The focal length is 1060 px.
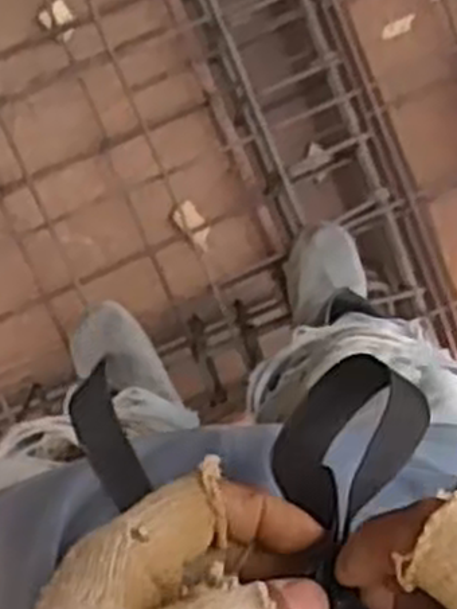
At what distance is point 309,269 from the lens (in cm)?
135.9

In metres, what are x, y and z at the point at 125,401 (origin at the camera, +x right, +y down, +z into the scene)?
(-0.088, 0.083, 0.904)

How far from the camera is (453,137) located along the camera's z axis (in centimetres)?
150.2

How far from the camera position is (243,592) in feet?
1.05

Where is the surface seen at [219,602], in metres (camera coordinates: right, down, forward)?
(-0.003, 0.092, 0.319)

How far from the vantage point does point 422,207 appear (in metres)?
1.45

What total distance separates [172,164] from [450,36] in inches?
16.58

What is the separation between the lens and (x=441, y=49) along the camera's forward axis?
4.875 feet

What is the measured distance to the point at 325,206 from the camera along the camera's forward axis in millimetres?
1636

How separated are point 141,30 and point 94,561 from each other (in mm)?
1185

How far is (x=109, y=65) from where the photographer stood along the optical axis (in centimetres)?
143.5

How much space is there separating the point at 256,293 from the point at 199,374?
218mm

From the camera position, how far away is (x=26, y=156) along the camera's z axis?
1466 millimetres

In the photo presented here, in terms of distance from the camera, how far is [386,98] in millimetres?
1500

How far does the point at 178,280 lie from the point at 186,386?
16.0 cm

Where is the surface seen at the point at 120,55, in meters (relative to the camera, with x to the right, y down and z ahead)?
(-0.141, -0.323, 1.428)
